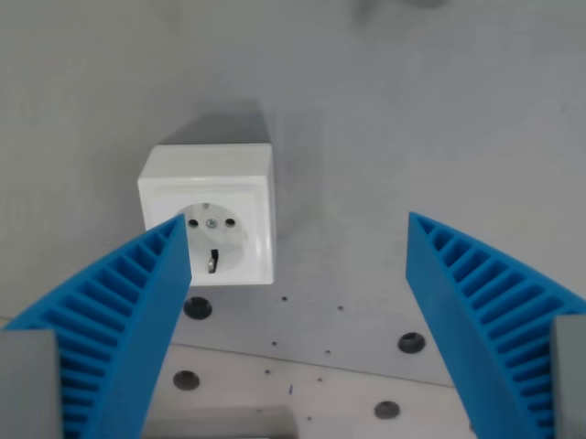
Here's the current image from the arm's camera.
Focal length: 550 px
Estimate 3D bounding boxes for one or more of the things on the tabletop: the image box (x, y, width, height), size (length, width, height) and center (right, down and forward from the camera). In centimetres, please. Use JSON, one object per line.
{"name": "white power socket", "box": [138, 144, 138, 141], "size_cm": [6.4, 6.2, 4.8], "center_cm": [-4.0, -0.4, 29.3]}

